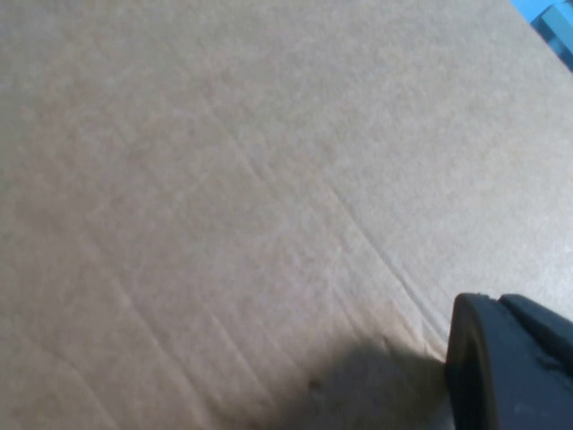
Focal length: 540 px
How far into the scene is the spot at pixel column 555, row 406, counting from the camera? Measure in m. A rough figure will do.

0.08 m

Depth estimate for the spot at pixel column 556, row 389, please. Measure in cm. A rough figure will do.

8 cm

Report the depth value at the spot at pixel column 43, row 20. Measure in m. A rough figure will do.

0.13 m

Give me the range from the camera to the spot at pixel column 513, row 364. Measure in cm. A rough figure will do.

9 cm

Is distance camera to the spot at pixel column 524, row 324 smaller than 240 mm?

Yes

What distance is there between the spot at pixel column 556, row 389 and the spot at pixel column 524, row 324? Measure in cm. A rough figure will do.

2 cm

